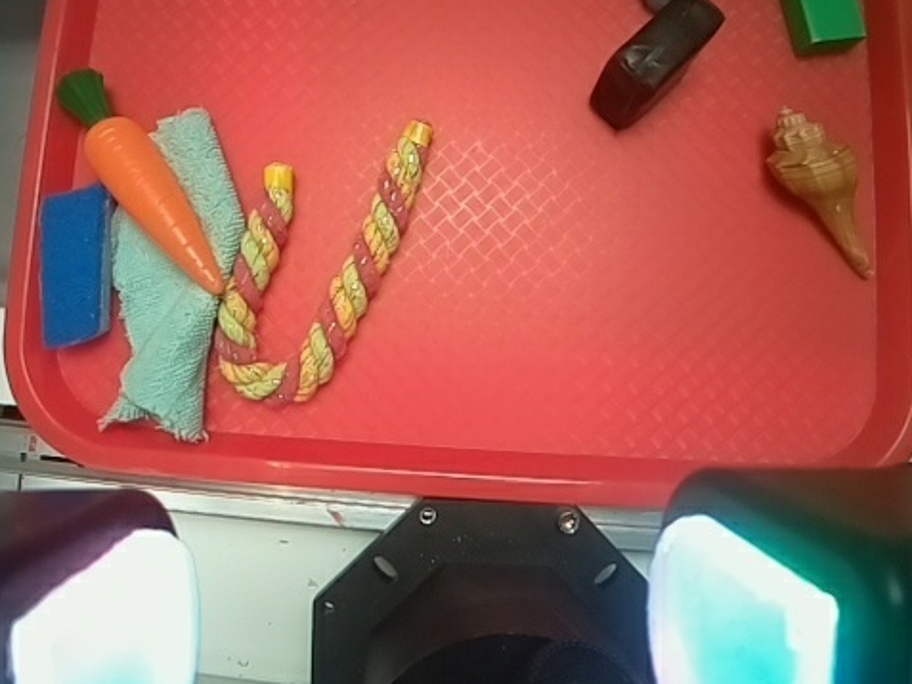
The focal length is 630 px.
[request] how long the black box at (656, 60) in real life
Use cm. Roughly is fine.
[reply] 6cm.
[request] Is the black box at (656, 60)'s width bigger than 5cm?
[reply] No.
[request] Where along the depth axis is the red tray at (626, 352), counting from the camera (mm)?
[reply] 272mm.
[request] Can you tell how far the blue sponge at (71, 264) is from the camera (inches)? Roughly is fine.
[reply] 11in.
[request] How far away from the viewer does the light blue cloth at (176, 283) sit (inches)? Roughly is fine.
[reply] 11in.
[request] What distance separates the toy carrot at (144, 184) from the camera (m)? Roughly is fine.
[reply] 0.27m.
